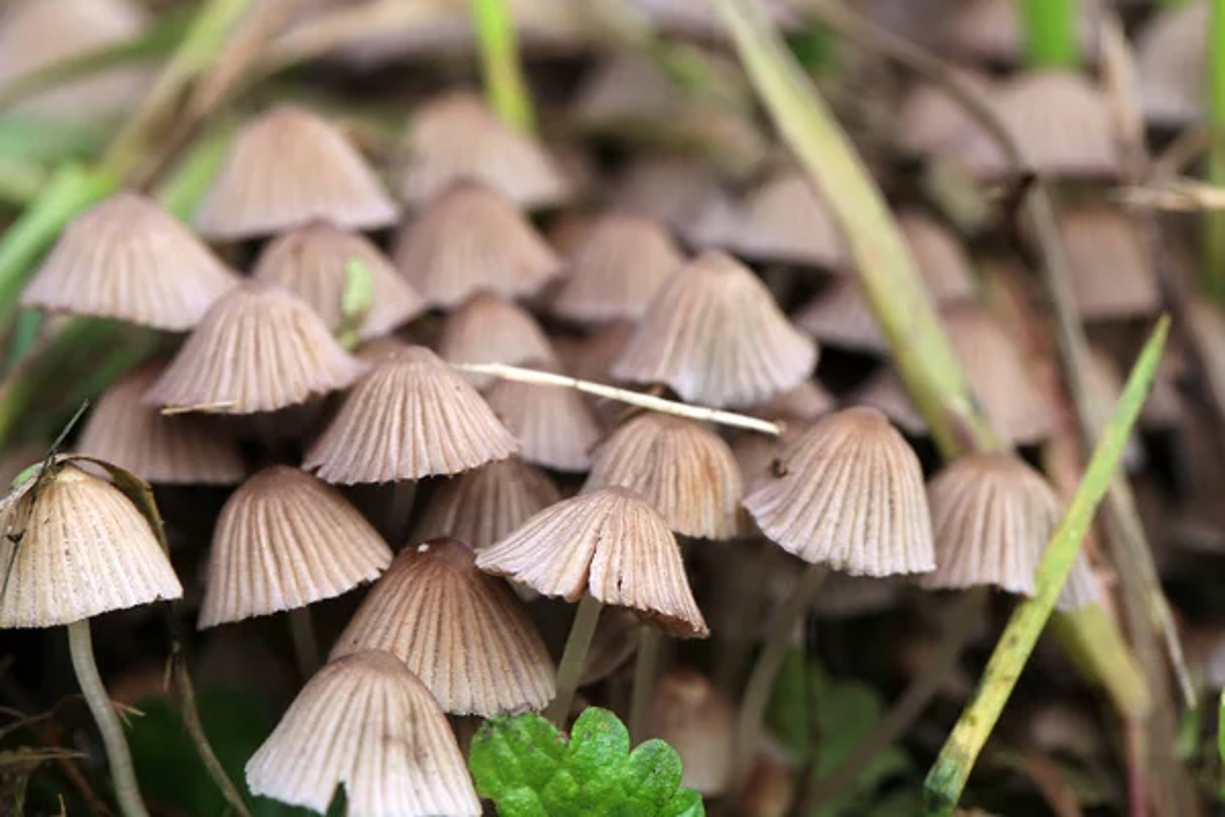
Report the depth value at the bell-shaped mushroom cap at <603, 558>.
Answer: 124 mm
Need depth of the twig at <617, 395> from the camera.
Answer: 140 mm
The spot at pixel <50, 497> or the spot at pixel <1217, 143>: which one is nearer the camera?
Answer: the spot at pixel <50, 497>
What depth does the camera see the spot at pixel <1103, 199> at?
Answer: 186 mm
